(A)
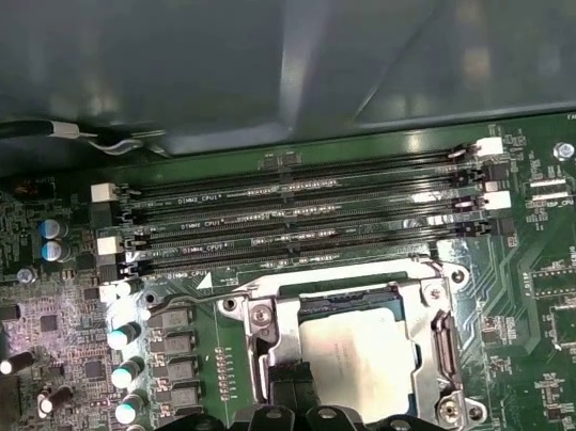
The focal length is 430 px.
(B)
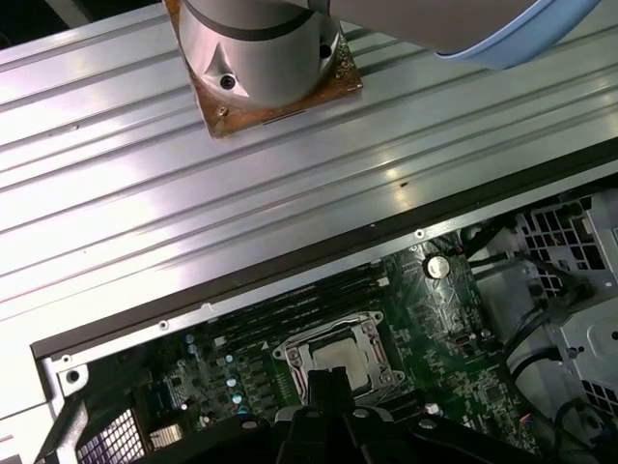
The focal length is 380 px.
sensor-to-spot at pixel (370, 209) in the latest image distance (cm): 38.1
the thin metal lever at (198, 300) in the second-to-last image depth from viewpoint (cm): 17.1
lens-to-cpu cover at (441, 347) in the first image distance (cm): 17.1
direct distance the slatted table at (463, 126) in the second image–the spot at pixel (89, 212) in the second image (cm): 38.3
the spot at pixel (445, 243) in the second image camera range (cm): 35.3
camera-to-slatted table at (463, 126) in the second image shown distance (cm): 39.1
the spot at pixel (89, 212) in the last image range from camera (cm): 36.8
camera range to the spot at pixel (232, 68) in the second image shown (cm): 32.3
